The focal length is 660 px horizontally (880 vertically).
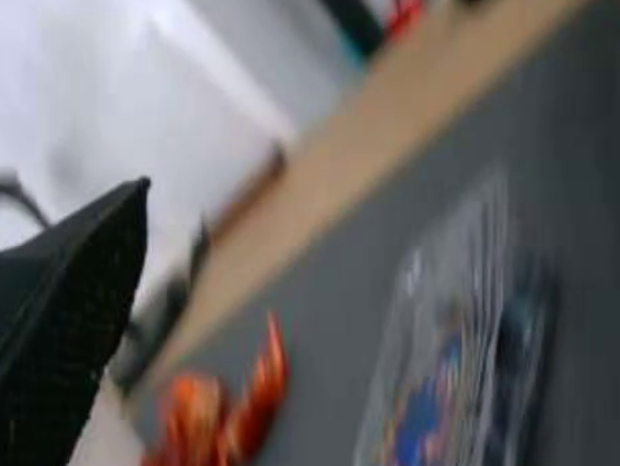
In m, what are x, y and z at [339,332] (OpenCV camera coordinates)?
(0.024, 0.057, 0.509)

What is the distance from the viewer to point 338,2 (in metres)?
0.940

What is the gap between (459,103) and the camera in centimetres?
54.7

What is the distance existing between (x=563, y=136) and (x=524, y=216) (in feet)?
0.158

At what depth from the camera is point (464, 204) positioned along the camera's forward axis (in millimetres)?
457

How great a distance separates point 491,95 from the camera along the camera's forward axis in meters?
0.505

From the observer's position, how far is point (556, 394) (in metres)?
0.304

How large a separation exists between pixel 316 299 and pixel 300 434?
0.376 ft

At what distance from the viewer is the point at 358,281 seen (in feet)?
1.729

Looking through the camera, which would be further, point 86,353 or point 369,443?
point 369,443

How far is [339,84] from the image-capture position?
0.994 meters

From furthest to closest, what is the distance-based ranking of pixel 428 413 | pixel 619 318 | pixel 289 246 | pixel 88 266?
1. pixel 289 246
2. pixel 428 413
3. pixel 619 318
4. pixel 88 266

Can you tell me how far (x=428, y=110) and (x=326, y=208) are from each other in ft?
0.443

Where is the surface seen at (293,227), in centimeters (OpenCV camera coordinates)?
(-1.6, -0.4, 71.8)

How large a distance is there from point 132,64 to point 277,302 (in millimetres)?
395

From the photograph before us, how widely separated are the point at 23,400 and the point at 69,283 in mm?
15

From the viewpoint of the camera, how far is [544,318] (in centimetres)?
33.5

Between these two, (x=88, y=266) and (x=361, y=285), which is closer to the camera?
(x=88, y=266)

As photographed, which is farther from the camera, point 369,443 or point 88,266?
point 369,443

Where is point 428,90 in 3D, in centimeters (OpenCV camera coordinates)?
(11.4, -10.2, 61.9)

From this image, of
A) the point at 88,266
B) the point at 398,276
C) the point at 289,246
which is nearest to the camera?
the point at 88,266

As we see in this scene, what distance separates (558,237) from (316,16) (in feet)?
2.333

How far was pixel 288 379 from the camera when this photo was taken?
1.768ft
